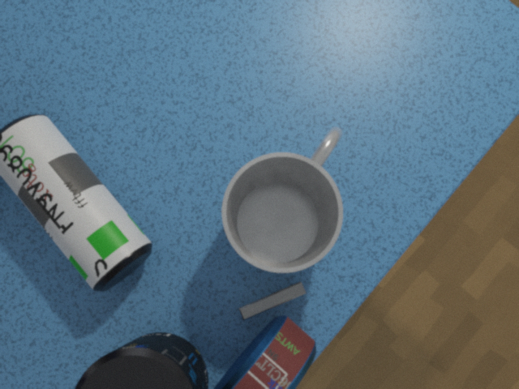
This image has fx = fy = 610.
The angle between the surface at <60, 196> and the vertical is 88°.
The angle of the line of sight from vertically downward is 8°.
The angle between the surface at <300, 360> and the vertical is 49°.
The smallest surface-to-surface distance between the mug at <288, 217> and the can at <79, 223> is 2.3 inches.
